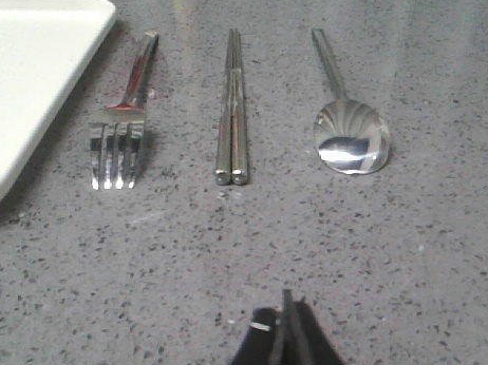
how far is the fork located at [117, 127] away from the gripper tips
160 millimetres.
